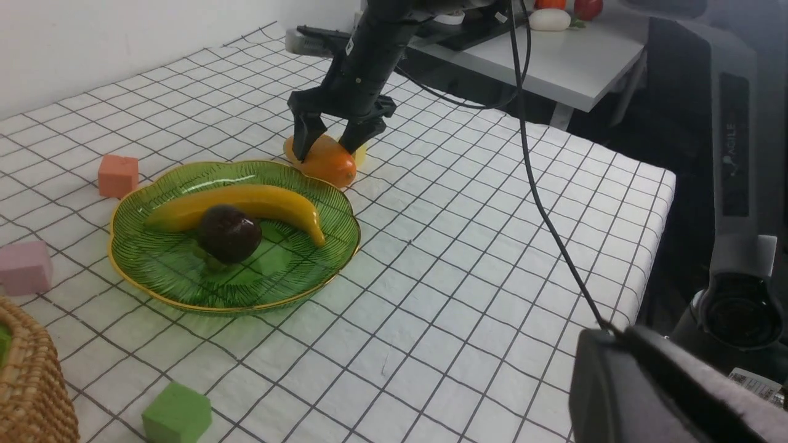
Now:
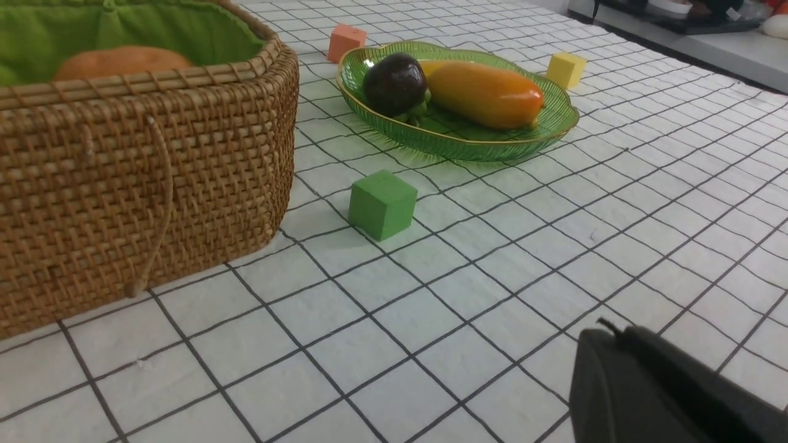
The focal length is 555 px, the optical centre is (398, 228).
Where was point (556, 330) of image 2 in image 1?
out of view
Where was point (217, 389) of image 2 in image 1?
out of view
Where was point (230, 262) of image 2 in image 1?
out of view
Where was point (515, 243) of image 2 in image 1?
[315, 408]
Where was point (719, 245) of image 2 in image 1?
[488, 343]
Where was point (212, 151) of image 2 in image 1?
out of view
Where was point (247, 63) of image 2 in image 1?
out of view
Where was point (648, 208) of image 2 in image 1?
[430, 314]
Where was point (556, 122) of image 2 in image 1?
[340, 245]
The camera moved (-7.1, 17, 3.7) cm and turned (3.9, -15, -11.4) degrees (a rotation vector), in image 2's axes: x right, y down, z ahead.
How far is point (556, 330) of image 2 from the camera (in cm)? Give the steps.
In image 1: out of view, so can't triangulate
Depth by eye ≈ 35.9 cm
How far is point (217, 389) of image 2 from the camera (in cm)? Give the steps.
In image 1: out of view, so can't triangulate
Depth by eye ≈ 28.1 cm
